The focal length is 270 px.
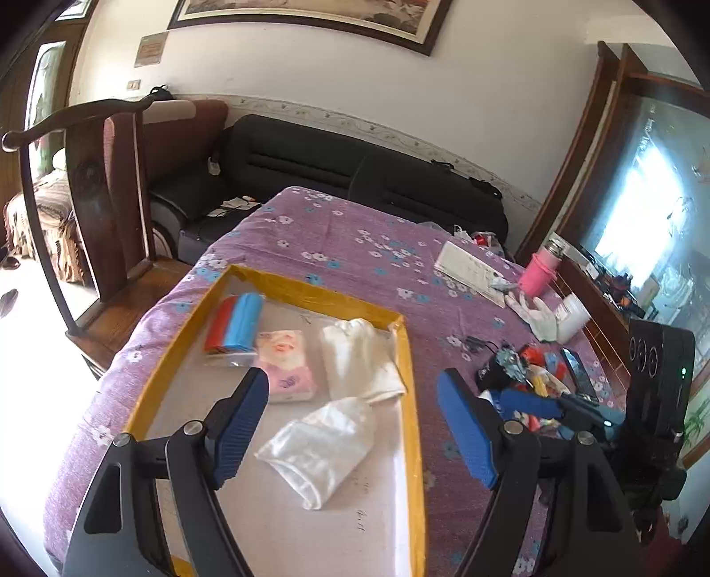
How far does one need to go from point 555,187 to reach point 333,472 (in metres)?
1.969

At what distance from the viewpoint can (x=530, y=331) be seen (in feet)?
1.680

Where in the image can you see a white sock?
(320, 444)

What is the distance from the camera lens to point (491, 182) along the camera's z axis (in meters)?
1.608

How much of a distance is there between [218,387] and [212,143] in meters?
1.649

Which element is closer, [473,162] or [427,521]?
[427,521]

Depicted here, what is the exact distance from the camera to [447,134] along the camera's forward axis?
1454 millimetres

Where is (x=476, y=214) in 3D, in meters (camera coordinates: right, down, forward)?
(0.769, -0.527, 1.525)

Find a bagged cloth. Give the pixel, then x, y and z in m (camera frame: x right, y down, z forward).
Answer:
[235,324], at (-0.121, 0.027, 0.263)

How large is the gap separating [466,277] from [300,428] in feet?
1.722

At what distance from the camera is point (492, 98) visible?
4.122ft

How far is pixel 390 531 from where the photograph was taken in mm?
170

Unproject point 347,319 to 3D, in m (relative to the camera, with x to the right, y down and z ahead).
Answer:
(-0.008, 0.027, 0.353)

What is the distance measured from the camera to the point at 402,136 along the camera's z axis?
4.884 feet

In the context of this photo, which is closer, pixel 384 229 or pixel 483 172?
pixel 384 229

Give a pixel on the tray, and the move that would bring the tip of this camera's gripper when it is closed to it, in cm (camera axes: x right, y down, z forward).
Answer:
(411, 400), offset (5.7, 6.5, 12.1)

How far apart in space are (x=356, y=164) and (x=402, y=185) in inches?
11.35

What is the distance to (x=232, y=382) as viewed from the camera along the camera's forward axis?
0.236 meters

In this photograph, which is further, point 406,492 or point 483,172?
point 483,172

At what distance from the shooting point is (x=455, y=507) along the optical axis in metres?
0.200
